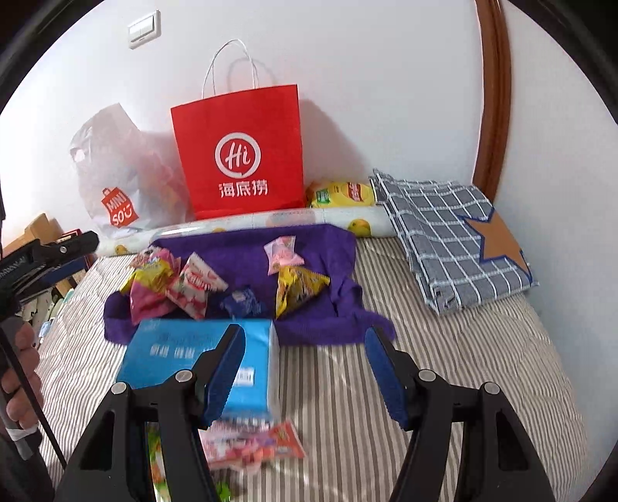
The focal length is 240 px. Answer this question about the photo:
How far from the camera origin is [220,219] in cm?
40.6

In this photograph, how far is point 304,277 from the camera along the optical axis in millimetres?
286

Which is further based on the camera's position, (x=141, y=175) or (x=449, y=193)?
(x=449, y=193)

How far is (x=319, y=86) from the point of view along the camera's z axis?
37.7 centimetres

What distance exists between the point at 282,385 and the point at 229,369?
0.508 ft

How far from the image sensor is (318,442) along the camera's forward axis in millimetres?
171

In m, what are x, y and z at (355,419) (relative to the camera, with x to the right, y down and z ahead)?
(0.047, 0.141, 0.187)

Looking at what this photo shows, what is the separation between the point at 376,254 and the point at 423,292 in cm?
11.4

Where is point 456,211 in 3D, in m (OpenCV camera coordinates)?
(0.302, -0.114, 0.398)

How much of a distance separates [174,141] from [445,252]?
1.929ft

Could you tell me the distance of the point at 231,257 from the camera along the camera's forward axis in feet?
1.262

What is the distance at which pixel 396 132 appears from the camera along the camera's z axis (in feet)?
1.442

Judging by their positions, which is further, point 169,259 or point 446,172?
point 446,172

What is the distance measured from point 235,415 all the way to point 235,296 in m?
0.160

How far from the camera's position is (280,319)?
28.1cm

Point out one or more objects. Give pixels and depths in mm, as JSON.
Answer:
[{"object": "blue tissue box", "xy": [174, 355], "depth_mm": 179}, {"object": "purple cloth", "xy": [321, 321], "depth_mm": 239}, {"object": "striped bedding", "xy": [464, 367], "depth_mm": 213}, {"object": "folded checked cloth", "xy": [444, 239], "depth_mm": 345}, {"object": "red paper bag", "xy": [240, 155], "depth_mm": 369}]

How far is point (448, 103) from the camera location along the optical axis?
0.374 meters
